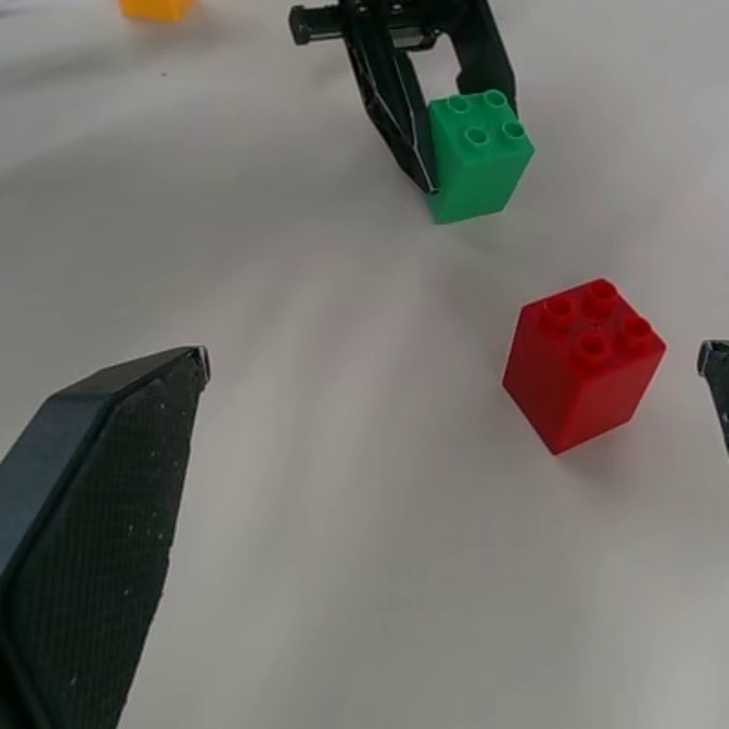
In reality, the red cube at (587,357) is 47 millimetres wide.
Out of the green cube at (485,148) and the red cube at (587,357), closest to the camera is the red cube.
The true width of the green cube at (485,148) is 37 millimetres.
